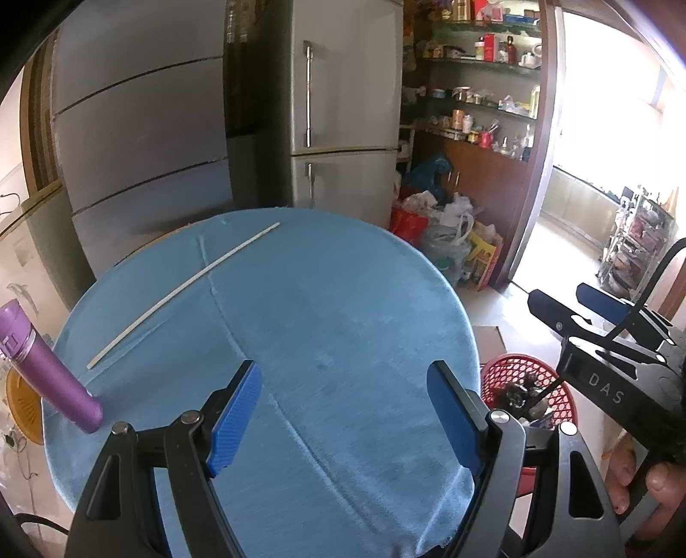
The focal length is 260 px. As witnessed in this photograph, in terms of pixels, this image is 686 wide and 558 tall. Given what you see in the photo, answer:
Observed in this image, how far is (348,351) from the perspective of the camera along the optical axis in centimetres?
36.6

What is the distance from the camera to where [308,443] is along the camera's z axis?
261mm

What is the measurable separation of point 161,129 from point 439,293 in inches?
33.02

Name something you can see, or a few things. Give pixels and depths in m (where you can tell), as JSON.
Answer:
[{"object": "long thin white stick", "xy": [179, 289], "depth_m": 0.448}, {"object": "red mesh basket", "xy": [525, 382]}, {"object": "purple bottle", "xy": [47, 374]}]

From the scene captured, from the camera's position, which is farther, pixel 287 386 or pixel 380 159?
pixel 380 159

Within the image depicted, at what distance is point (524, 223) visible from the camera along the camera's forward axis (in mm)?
1233

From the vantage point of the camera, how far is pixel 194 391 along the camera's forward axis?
0.969ft

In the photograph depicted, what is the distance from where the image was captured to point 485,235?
4.306 feet

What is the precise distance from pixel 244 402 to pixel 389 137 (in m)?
1.19

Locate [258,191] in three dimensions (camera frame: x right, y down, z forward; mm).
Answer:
(-494, -606, 1419)

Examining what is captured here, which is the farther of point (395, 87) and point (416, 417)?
point (395, 87)

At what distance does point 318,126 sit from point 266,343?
80.0cm

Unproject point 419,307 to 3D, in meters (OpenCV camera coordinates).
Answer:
(0.132, 0.024, 0.439)

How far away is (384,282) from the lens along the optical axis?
1.608ft

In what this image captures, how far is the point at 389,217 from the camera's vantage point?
1.28m

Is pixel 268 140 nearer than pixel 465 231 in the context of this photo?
Yes

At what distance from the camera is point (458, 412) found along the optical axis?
7.9 centimetres

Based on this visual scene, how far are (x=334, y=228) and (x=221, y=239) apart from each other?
0.29 m
